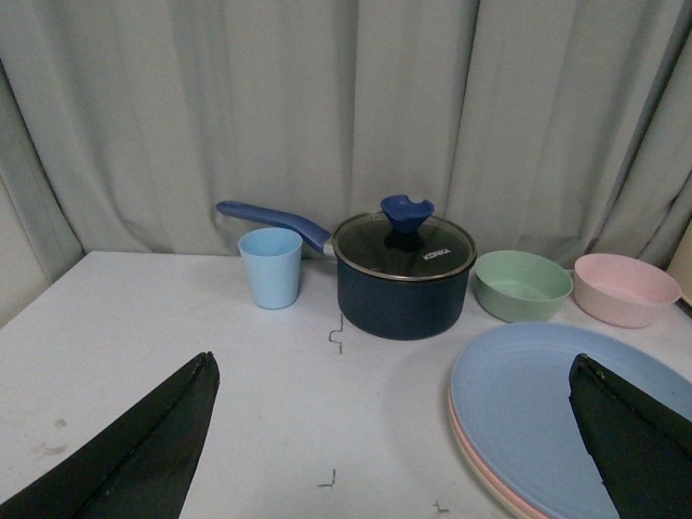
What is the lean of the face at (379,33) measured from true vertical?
About 5 deg.

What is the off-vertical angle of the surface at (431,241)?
About 89 deg.

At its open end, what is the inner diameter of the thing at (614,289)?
About 4.6 inches.

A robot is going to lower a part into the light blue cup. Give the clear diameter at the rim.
About 2.7 inches.

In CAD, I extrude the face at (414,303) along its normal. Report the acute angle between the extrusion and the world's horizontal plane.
About 6 deg.

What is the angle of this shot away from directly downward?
About 60 deg.

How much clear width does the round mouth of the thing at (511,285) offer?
About 4.6 inches.

